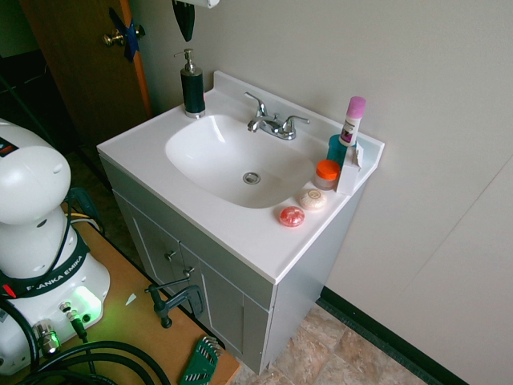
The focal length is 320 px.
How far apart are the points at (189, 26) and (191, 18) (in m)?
0.021
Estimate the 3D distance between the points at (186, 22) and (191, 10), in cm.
3.3
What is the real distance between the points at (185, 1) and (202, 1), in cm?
5.3
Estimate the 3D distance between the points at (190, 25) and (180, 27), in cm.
3.1
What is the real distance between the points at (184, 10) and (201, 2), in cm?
6.8
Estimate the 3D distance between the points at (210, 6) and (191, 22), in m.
0.099
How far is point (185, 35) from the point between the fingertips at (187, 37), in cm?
0.8
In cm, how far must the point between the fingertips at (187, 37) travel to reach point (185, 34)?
1.0
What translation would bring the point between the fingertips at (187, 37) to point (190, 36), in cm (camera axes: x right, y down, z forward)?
0.9, 0.2, -0.9
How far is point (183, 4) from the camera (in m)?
0.827
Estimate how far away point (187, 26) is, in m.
0.867
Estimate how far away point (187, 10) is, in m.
0.834
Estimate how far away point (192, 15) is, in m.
0.856
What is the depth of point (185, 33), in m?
0.895
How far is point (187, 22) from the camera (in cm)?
85.7
